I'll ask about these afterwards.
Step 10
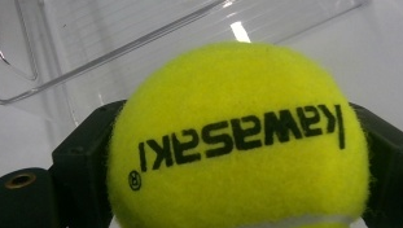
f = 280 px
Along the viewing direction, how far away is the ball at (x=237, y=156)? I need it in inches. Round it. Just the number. 2
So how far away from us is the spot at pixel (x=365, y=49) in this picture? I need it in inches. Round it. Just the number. 8
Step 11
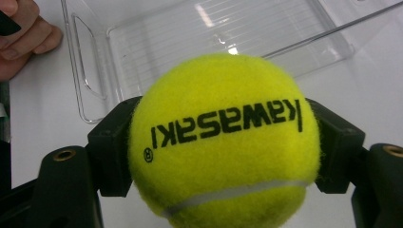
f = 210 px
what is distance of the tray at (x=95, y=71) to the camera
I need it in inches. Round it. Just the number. 10
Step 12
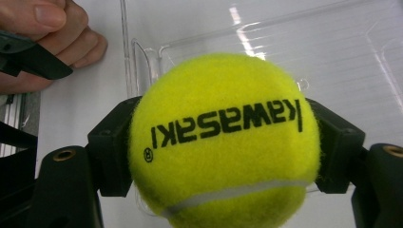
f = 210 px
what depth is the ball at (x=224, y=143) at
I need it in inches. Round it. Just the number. 2
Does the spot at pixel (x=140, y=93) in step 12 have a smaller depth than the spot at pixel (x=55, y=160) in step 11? no
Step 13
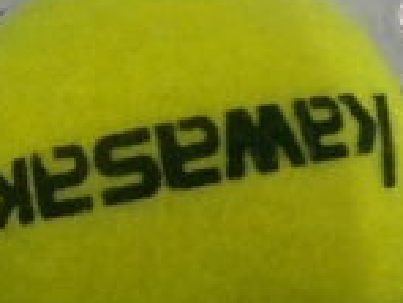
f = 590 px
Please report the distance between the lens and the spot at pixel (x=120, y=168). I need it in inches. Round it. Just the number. 2
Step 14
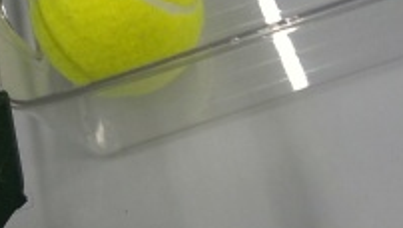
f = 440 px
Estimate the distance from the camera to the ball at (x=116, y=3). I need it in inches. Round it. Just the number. 6
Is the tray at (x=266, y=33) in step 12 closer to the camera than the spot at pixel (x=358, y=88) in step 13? no
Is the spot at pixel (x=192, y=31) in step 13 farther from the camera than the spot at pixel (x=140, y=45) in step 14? no
